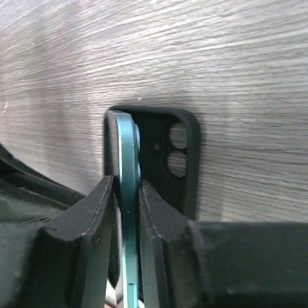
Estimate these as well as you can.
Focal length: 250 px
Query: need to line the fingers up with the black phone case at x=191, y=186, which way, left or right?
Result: right
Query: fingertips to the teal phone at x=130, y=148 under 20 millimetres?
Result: no
